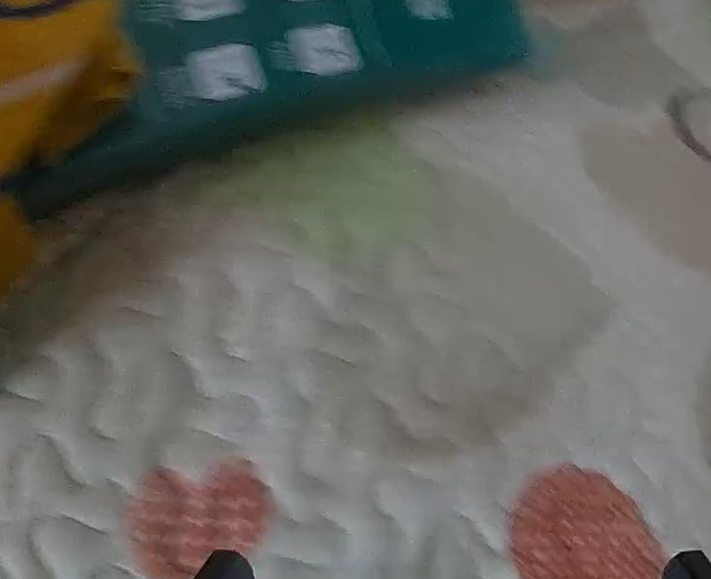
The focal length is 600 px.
Please tell me the depth of the point at (650, 392) as seen from the camera.
About 21.4 cm

What's the depth of the point at (138, 504) in this frame?
About 15.2 cm

Can you measure the point at (650, 392) to the point at (661, 276)?
About 6.2 cm

